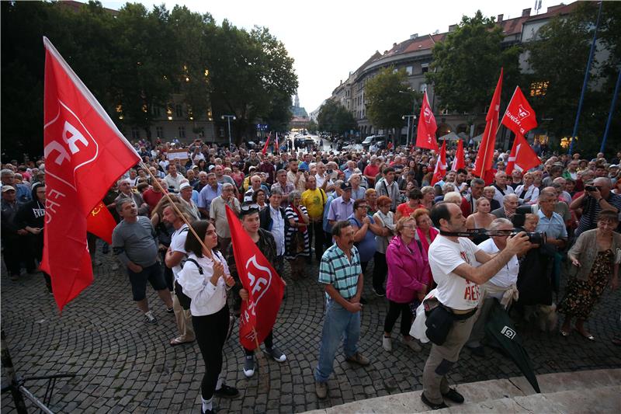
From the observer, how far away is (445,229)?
2.73m

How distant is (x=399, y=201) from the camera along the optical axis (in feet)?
24.8

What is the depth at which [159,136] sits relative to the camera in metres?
45.8

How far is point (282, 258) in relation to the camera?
17.6ft

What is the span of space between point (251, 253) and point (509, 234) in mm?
2485

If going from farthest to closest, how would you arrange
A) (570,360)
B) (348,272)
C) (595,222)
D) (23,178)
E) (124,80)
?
(124,80) > (23,178) > (595,222) > (570,360) > (348,272)

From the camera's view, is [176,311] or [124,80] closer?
[176,311]

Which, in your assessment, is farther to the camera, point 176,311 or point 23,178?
point 23,178

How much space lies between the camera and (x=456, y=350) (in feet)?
9.67

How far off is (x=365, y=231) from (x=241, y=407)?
2688 mm

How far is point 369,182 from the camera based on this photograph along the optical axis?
10.4m

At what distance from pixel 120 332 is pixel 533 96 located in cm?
3909

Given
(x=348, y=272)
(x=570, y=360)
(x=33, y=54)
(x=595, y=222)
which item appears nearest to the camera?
(x=348, y=272)

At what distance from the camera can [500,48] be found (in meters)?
34.8

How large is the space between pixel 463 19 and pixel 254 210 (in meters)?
42.5

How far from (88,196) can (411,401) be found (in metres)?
3.68

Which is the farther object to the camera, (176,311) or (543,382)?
(176,311)

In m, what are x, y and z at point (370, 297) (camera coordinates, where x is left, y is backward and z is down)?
(-1.06, -5.44, 1.59)

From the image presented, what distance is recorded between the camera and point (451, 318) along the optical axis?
2828 millimetres

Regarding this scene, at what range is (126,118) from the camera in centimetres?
3656

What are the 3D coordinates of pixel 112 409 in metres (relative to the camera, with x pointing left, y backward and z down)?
(2.12, -3.30, 2.17)

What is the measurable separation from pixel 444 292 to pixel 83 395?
410 centimetres

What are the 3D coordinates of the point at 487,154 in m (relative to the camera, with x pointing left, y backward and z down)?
(-4.18, -7.24, -1.24)
